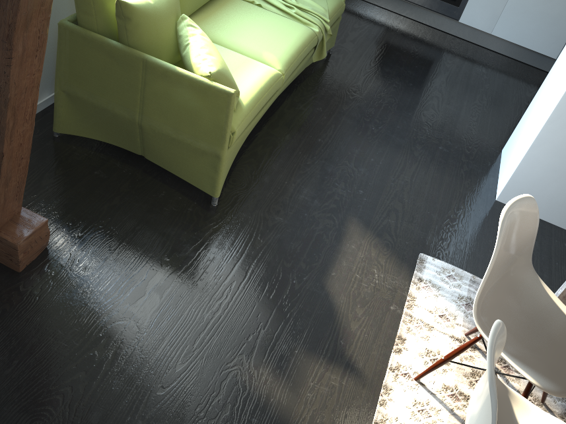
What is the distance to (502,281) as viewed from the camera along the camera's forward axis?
219cm

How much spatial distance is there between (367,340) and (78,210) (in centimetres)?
136

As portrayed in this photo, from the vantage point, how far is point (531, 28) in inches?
195

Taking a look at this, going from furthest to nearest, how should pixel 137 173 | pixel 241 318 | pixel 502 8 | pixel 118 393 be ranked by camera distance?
pixel 502 8
pixel 137 173
pixel 241 318
pixel 118 393

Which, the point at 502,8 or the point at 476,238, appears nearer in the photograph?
the point at 476,238

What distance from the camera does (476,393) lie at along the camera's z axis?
1.62 meters

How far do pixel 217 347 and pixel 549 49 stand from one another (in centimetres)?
422

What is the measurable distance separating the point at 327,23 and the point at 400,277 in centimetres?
180

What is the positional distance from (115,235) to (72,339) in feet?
1.78

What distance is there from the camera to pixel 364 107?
3.86m

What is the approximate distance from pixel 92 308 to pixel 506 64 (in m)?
4.23

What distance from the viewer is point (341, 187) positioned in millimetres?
3144

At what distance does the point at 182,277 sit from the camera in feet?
7.92

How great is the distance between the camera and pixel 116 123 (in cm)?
274

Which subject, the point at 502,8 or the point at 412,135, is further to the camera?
the point at 502,8

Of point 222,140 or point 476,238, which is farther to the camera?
point 476,238

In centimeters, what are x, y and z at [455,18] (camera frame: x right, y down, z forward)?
(152, -170, 513)

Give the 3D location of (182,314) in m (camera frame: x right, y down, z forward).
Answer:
(-0.39, 0.40, 2.28)

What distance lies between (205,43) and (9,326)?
1.40 m

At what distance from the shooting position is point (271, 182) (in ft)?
9.94

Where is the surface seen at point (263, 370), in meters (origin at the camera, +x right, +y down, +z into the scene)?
(-0.07, 0.59, 2.18)

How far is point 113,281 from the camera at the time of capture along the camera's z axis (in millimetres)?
2318

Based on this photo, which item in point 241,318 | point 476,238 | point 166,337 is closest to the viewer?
point 166,337
